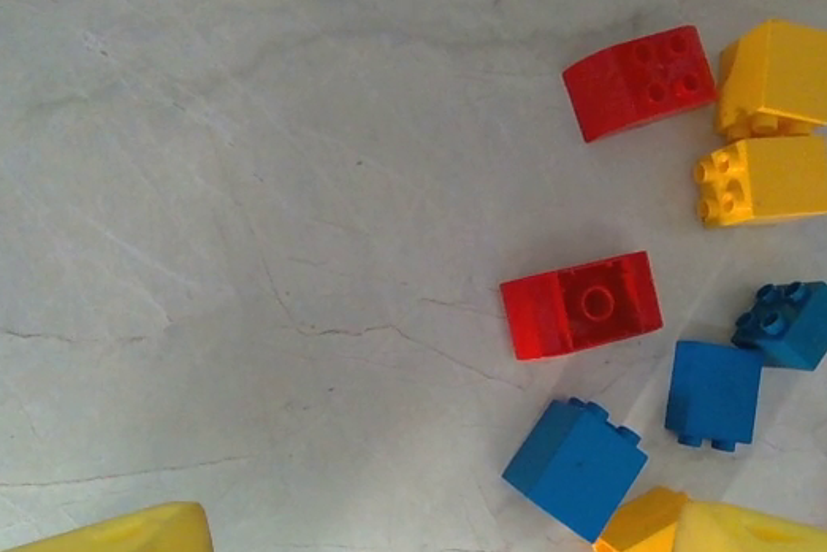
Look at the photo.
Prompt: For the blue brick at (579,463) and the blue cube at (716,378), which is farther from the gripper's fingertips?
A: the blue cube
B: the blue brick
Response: A

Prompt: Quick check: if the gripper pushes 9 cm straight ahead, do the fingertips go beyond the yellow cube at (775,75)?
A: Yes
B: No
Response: B

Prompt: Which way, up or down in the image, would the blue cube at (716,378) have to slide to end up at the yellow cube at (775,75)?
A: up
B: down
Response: A

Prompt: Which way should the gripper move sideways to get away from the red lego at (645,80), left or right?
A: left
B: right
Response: A

